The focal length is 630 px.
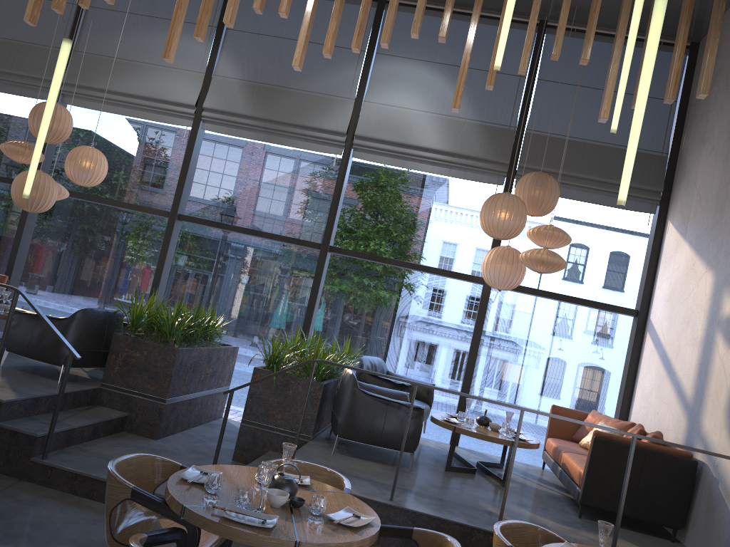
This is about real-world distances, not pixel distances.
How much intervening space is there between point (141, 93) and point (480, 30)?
451 centimetres

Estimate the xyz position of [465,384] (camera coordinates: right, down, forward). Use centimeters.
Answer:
(121, 132, 755)

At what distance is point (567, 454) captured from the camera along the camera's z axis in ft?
20.1

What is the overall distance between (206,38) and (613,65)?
5.60 m

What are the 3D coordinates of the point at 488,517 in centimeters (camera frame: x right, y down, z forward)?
(90, 179, 462)

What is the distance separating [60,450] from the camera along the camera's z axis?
5104 mm

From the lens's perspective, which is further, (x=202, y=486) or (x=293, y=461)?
(x=293, y=461)

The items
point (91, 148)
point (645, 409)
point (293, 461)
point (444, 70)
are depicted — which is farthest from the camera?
point (444, 70)

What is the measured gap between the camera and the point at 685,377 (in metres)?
5.86

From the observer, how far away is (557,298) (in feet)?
24.8

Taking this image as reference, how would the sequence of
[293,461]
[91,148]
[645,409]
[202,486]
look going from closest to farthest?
[202,486]
[293,461]
[645,409]
[91,148]

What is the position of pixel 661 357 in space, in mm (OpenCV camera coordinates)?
(3101, 875, 6604)

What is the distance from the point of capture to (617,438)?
5194 mm

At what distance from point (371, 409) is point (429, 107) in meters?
4.17

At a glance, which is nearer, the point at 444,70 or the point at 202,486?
the point at 202,486

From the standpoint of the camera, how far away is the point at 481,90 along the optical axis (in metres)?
7.92

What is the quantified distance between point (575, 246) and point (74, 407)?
21.5 m

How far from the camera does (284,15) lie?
213 inches

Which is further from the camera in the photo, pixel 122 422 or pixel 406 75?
pixel 406 75

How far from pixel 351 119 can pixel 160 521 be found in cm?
577

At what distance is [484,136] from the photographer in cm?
784

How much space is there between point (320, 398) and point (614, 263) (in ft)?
68.1

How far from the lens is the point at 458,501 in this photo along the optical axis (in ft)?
16.1
